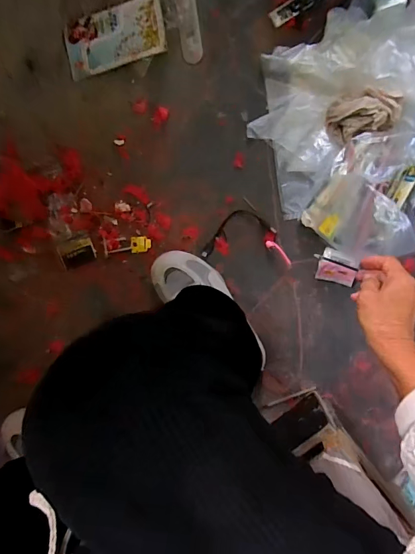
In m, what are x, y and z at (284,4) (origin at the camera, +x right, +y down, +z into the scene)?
(0.127, -0.447, 0.621)

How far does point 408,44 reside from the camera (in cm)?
57.8

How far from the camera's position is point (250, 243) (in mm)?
638

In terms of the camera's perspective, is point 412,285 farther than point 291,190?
No

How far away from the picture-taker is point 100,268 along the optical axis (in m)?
0.676

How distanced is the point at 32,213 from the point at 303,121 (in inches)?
19.65

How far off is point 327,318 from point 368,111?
33.0 centimetres

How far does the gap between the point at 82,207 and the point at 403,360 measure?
0.559 metres

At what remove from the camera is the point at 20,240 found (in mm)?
678

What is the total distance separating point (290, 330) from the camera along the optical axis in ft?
2.065

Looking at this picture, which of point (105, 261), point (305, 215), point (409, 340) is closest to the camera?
point (409, 340)

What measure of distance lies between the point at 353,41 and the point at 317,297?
40.9cm

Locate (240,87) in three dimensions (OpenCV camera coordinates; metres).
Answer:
(0.057, -0.320, 0.638)

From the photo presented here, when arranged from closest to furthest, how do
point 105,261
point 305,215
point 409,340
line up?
point 409,340, point 305,215, point 105,261

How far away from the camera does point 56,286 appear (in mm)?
691

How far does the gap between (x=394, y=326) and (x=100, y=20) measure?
0.701m

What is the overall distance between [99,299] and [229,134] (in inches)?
14.67

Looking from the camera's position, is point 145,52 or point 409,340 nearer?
point 409,340

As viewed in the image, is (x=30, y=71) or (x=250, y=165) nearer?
(x=250, y=165)

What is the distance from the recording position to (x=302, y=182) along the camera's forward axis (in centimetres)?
62.0

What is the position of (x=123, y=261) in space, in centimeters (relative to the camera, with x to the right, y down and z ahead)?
(-14.9, -2.7, 67.1)

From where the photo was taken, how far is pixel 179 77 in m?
0.654

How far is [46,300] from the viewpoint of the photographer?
68.9 centimetres
